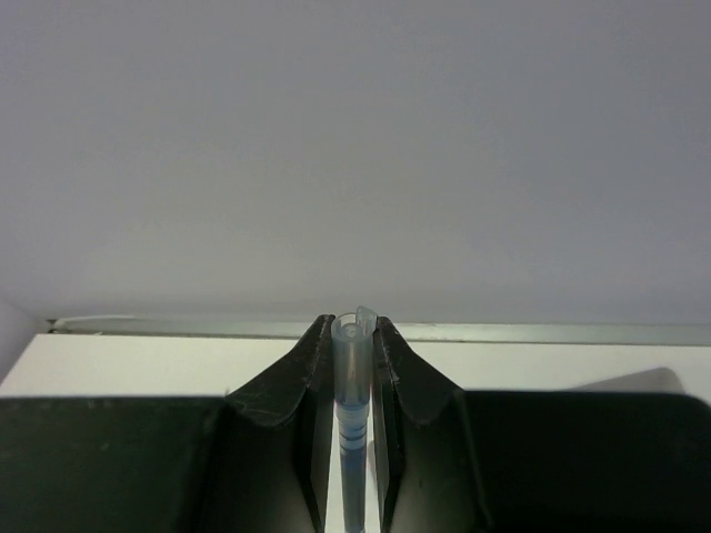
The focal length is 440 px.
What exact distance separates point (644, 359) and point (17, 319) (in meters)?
0.90

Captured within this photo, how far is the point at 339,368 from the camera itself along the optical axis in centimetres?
13.4

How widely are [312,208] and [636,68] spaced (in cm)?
25.2

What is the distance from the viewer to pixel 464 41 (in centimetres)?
24.9

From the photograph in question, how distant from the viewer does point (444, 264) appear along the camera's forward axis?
1.383ft

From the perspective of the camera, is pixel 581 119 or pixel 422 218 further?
pixel 422 218

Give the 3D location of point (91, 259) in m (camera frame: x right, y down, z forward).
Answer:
(-0.334, -0.007, 0.558)

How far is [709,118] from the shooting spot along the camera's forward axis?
0.838 ft

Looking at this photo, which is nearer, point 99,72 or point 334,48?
point 334,48

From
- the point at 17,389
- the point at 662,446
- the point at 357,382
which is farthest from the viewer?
the point at 17,389

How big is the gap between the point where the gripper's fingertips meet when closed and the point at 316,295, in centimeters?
37.1

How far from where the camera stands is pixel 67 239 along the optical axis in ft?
1.74

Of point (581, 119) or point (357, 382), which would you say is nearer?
point (357, 382)

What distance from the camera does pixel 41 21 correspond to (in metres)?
0.29

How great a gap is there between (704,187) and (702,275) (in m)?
0.10

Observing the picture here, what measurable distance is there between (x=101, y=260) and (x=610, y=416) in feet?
2.04

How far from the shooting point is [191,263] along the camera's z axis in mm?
517

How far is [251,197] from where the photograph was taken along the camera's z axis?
396 millimetres

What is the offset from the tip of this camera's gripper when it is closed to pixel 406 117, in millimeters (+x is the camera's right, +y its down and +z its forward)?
(37, -121, 149)

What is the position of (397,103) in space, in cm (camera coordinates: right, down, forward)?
(3.0, -10.7, 29.0)

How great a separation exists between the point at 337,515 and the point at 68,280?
19.87 inches

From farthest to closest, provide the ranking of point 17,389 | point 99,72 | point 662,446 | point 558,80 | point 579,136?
point 17,389 → point 99,72 → point 579,136 → point 558,80 → point 662,446

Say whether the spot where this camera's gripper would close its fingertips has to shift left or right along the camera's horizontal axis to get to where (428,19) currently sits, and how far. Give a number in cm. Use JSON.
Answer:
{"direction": "right", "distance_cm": 4.3}

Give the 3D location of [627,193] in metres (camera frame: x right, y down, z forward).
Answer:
(0.197, -0.051, 0.310)

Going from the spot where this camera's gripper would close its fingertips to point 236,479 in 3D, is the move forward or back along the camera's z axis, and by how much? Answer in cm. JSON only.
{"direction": "back", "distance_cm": 10.5}

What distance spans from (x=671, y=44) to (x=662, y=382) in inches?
10.82

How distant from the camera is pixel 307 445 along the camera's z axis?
2.84 inches
